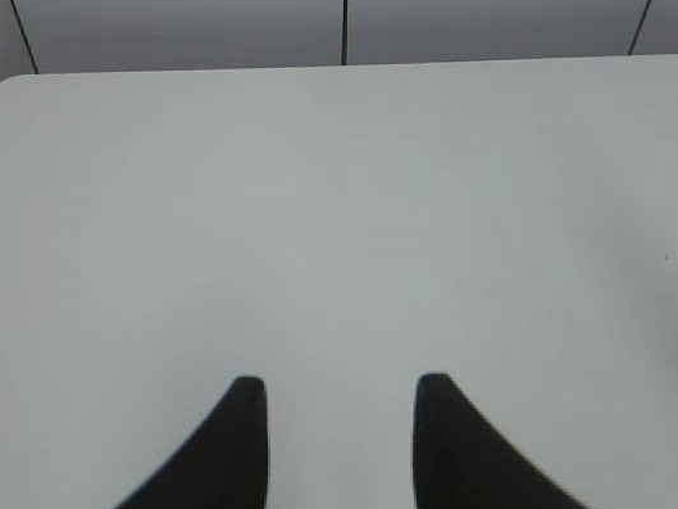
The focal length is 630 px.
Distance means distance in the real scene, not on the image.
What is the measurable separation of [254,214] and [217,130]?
0.134 meters

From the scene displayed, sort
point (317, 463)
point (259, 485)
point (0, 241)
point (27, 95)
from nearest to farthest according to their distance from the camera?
1. point (259, 485)
2. point (317, 463)
3. point (0, 241)
4. point (27, 95)

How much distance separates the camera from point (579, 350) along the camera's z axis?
436 mm

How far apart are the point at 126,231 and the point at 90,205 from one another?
4.9cm

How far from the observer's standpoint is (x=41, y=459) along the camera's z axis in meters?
0.369

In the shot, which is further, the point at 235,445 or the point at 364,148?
the point at 364,148

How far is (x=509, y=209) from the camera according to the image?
54.0 cm

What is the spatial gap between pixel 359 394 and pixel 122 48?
0.546 meters

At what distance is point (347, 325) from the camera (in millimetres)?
446

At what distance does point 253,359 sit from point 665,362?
0.906 feet

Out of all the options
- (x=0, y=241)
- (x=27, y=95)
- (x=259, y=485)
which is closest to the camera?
(x=259, y=485)

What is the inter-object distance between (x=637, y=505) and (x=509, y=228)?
0.753ft

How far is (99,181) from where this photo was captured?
55.4 centimetres

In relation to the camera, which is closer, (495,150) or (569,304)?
(569,304)

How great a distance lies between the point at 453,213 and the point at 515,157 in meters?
0.108

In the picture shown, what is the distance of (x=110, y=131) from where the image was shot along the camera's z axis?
0.610 metres

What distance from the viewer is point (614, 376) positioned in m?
0.422

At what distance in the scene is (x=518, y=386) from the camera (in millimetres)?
414

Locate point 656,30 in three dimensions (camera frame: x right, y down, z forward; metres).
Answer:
(0.403, -0.285, 0.807)

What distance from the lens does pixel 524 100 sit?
0.668m

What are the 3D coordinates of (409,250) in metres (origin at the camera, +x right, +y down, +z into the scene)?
(0.056, -0.003, 0.501)

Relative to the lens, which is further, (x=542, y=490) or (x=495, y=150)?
(x=495, y=150)

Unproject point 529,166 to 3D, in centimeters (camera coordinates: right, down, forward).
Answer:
(17.6, -8.2, 58.6)
